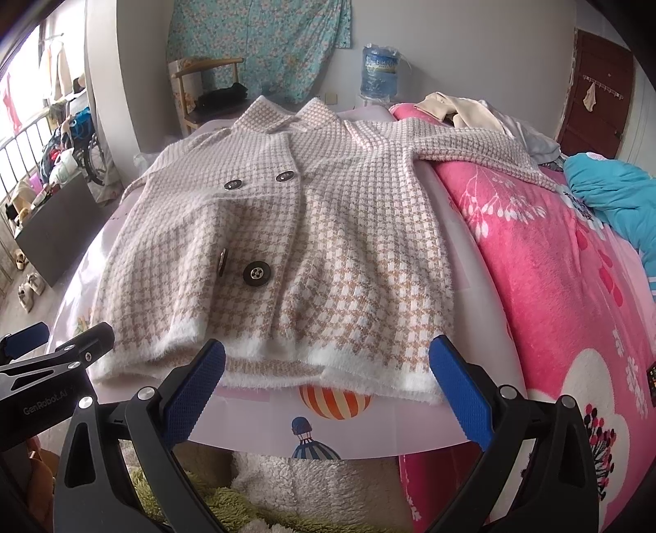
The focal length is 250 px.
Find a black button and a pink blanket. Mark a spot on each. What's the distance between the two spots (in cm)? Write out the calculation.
Black button: pixel (257, 272), depth ≈ 23.4 cm
Pink blanket: pixel (533, 266), depth ≈ 22.0 cm
Difference across the image ≈ 30.8 cm
Depth difference = 23.4 - 22.0 = 1.4 cm
Straight-line distance = √(difference across the image² + depth difference²) = √(30.8² + 1.4²) = 30.8 cm
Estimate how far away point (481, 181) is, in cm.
33.7
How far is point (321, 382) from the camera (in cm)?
17.8
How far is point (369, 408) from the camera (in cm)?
17.6
